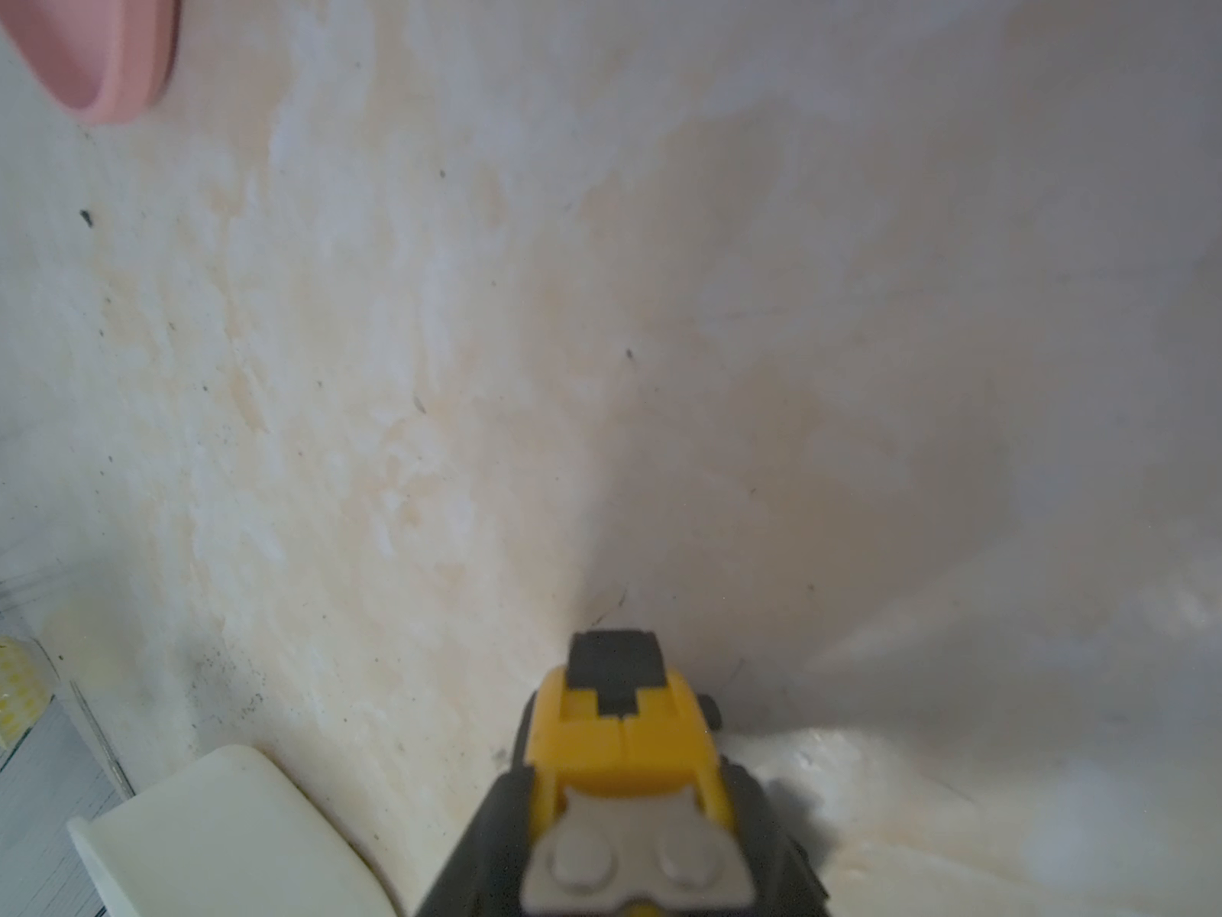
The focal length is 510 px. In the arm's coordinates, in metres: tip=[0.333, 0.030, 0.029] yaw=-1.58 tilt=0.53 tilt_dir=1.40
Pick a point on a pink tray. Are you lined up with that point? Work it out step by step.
Pink tray: at (103, 87)
Where the gripper would land: (667, 711)
Gap right in the picture ≈ -0.144 m
Gap up in the picture ≈ 0.119 m
Picture right, in the arm's axes = (cos(yaw), sin(yaw)) = (cos(-1.58), sin(-1.58)) = (-0.009, -1.000)
Picture up, in the arm's axes = (-sin(yaw), cos(yaw)) = (1.000, -0.009)
Move = gap right × picture right + gap up × picture up = -0.144 × (-0.009, -1.000) + 0.119 × (1.000, -0.009) = (0.120, 0.143) m
New position = tip + move = (0.333, 0.030) + (0.120, 0.143) = (0.453, 0.173) m
Distance to move = √(0.120² + 0.143²) = 0.187 m
Lined up (within 0.02 m)? 0.187 ≥ 0.02, so no
